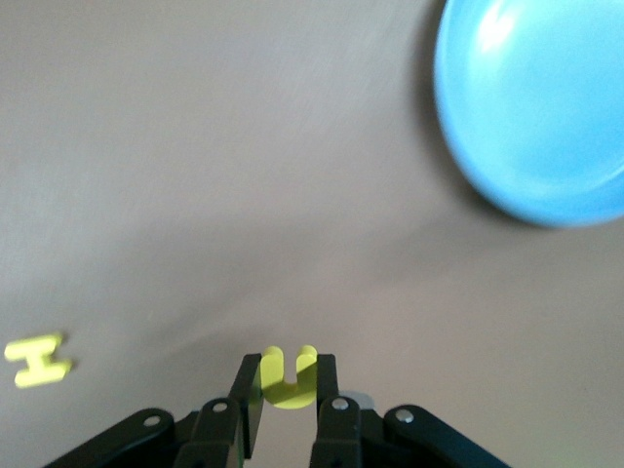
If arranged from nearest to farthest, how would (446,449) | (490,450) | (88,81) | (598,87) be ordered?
(446,449) < (88,81) < (598,87) < (490,450)

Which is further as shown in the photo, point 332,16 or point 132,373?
point 132,373

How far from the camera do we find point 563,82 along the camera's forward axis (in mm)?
242

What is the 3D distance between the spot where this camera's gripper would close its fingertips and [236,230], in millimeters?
113

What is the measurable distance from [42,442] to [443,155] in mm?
344

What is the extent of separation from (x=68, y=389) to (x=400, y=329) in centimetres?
23.8

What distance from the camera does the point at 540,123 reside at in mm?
245

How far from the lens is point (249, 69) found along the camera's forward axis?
0.752ft

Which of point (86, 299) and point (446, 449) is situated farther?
point (86, 299)

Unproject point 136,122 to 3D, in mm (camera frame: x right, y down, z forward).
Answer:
(-109, -69, 230)

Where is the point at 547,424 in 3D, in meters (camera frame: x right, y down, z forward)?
(0.190, 0.154, 0.305)

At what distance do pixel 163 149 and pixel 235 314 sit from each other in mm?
118

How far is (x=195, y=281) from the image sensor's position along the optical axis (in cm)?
25.3

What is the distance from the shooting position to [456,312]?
0.904ft

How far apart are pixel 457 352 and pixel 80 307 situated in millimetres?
269

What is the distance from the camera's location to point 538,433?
306mm

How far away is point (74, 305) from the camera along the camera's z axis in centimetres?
24.9

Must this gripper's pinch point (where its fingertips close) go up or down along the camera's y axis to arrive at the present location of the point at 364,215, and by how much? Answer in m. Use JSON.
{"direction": "up", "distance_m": 0.073}

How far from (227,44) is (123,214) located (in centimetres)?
12.4

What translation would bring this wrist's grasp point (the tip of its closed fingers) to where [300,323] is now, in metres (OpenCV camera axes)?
(0.001, 0.002, 0.103)

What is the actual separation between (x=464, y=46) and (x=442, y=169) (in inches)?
2.95

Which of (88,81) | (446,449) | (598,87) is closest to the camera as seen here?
(446,449)

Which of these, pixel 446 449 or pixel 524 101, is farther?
pixel 524 101

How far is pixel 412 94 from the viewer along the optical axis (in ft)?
0.788

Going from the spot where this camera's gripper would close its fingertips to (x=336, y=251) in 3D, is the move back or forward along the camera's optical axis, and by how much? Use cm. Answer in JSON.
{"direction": "forward", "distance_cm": 9.4}

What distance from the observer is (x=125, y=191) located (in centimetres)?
23.7

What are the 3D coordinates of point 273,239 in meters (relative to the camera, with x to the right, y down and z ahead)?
(-0.027, 0.003, 0.252)
